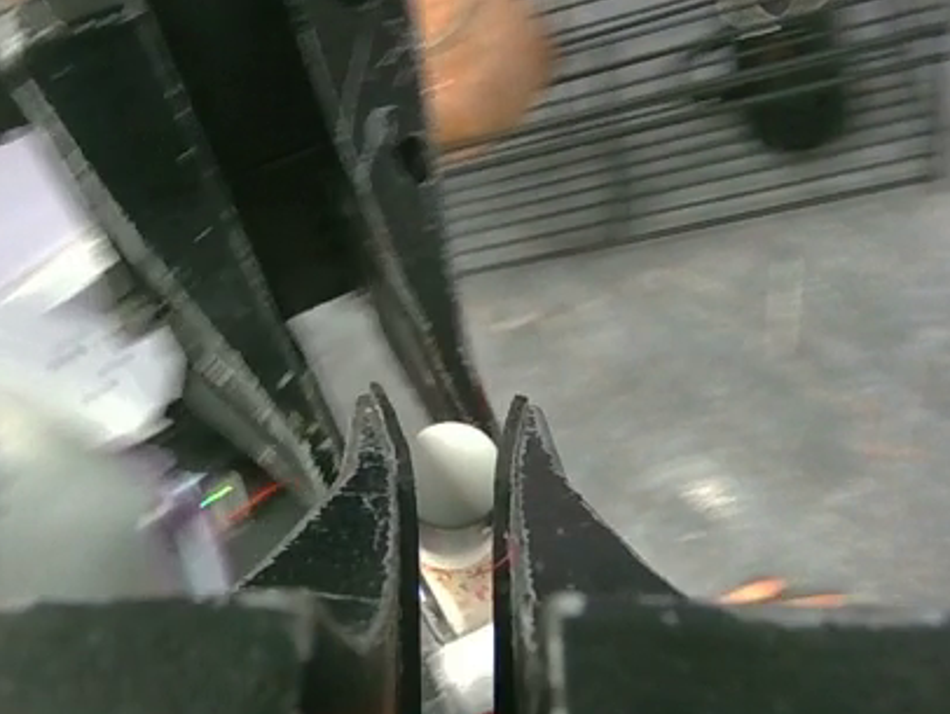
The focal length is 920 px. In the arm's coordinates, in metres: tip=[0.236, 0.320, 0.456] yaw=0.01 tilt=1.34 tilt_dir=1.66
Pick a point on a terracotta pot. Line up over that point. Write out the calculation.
Terracotta pot: at (485, 43)
Going straight down, the gripper lands at: (733, 659)
Error right in the picture ≈ -0.082 m
Error up in the picture ≈ 0.322 m
Picture right, in the arm's axes = (cos(yaw), sin(yaw)) = (cos(0.01), sin(0.01)) = (1.000, 0.010)
Picture up, in the arm's axes = (-sin(yaw), cos(yaw)) = (-0.010, 1.000)
Move = error right × picture right + error up × picture up = -0.082 × (1.000, 0.010) + 0.322 × (-0.010, 1.000) = (-0.085, 0.321) m
Target = tip + move = (0.236, 0.320) + (-0.085, 0.321) = (0.151, 0.641) m
Length of the move = √((-0.085)² + 0.321²) = 0.332 m
Lined up before moving (within 0.02 m)? 0.332 ≥ 0.02, so no
